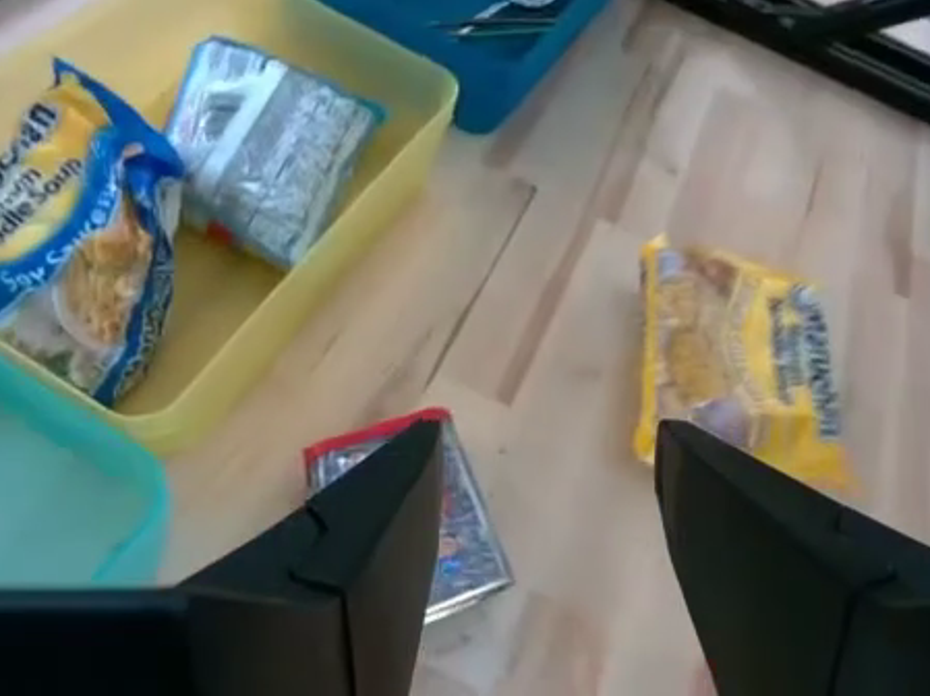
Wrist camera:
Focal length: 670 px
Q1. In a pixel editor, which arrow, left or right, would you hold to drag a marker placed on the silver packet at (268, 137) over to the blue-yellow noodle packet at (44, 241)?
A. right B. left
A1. B

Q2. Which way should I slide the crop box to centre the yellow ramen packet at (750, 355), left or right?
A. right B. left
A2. A

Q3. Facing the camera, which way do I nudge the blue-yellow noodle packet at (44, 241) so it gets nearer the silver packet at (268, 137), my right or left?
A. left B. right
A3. A

